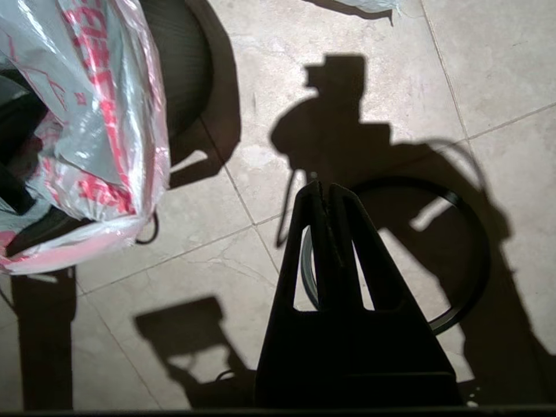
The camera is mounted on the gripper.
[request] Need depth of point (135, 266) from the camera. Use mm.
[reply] approximately 583mm
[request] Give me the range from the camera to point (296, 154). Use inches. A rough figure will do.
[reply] approximately 20in
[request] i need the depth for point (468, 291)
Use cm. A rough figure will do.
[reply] approximately 52cm
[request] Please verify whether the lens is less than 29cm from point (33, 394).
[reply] no
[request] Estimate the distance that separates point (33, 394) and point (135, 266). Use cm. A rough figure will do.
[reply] approximately 35cm
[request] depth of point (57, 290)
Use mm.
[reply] approximately 617mm
